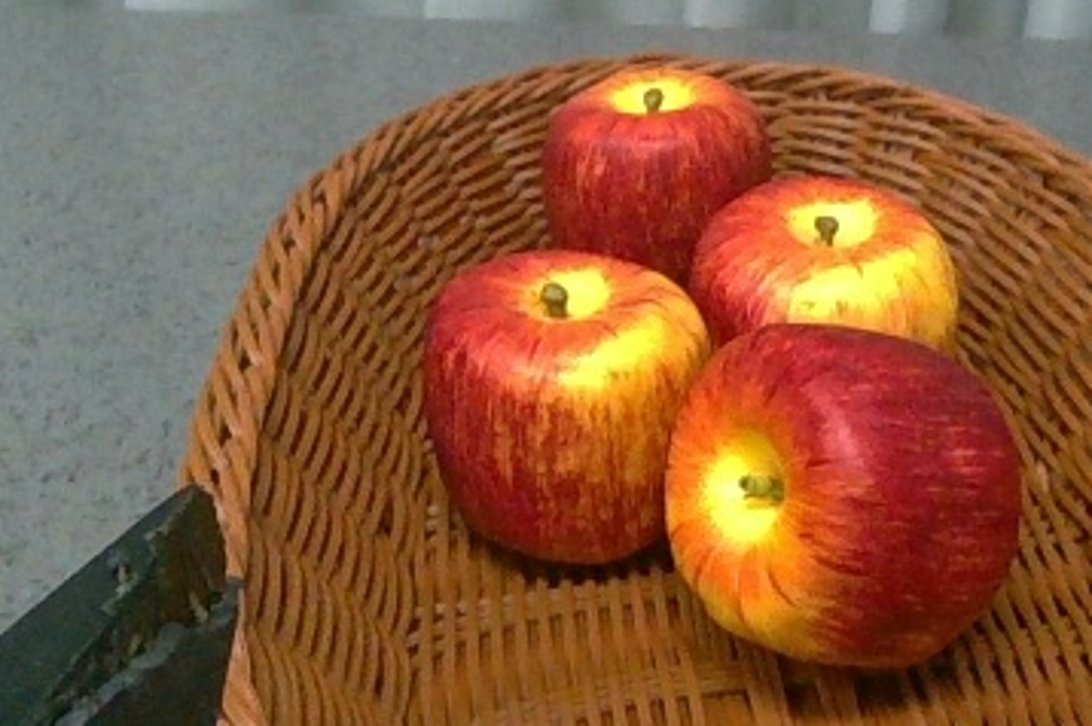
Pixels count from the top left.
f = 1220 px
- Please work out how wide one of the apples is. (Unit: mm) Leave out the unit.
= 70
